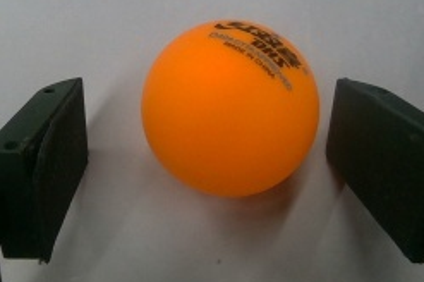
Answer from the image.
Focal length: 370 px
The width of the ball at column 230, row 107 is 3.7cm.
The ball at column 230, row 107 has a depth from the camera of 6.9cm.
